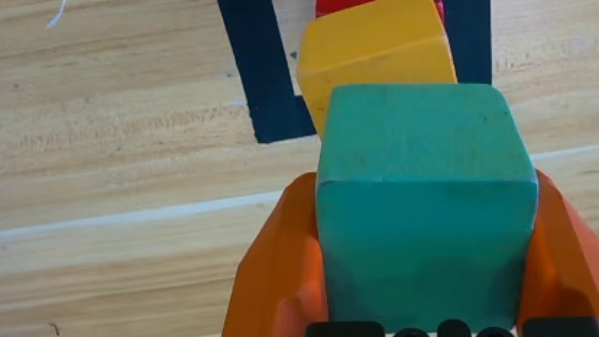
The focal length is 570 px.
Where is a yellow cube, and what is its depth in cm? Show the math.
Pixel: (385, 41)
Opposite edges: (300, 84), (444, 27)
Size in the image = √((444 − 300)² + (84 − 27)²) = 155 px
True size ≈ 3.9 cm
Depth = focal length × true size ÷ size in the image = 570 × 3.9 ÷ 155 = 14.3 cm
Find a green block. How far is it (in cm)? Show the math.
Pixel: (427, 182)
Opposite edges: (317, 208), (536, 208)
Size in the image = 536 − 317 = 219 px
True size ≈ 4.1 cm
Depth = focal length × true size ÷ size in the image = 570 × 4.1 ÷ 219 = 10.7 cm
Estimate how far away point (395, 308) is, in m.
0.122
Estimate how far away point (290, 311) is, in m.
0.097
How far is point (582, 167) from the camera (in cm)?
26.4
